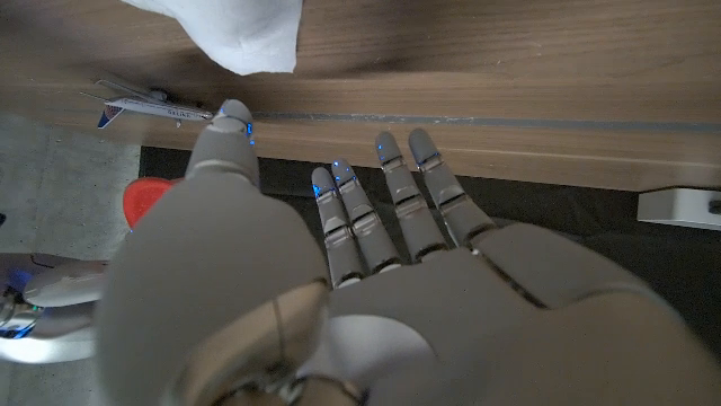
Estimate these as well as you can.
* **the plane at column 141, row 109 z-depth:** 32 centimeters
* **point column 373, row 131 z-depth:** 33 centimeters
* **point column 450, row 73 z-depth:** 19 centimeters
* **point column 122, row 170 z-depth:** 81 centimeters
